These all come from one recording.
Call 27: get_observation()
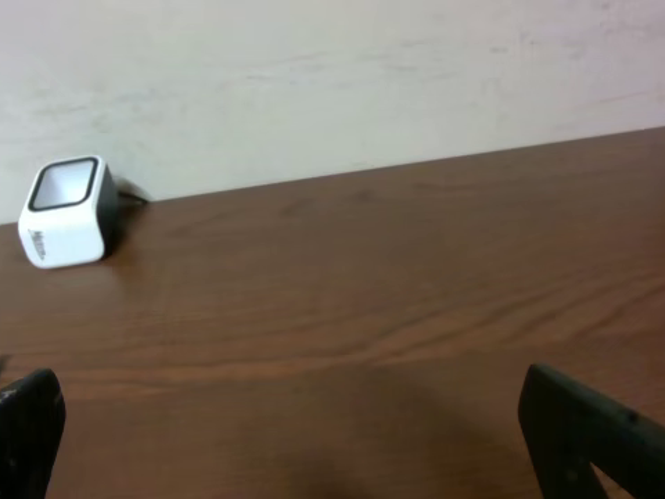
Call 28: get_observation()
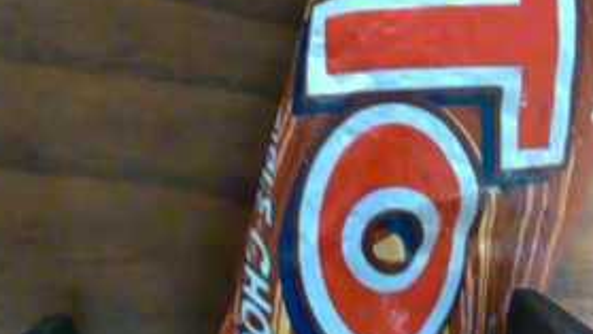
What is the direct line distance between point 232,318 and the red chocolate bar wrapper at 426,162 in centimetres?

3.1 centimetres

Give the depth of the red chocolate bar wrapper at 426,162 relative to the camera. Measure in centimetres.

8.1 centimetres

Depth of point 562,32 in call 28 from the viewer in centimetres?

8.4 centimetres

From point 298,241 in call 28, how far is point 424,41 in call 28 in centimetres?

2.8 centimetres

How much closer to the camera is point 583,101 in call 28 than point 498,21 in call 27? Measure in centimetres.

44.8 centimetres

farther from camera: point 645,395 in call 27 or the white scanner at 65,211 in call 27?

The white scanner at 65,211 in call 27

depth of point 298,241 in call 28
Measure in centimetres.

8.1 centimetres

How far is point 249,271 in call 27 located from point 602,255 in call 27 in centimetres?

30.5 centimetres

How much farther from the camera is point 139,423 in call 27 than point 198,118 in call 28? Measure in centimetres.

19.1 centimetres

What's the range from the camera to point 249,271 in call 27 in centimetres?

42.9 centimetres

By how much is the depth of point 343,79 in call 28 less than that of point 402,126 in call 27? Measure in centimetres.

50.3 centimetres

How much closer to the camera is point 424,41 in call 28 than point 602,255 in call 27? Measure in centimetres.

31.8 centimetres

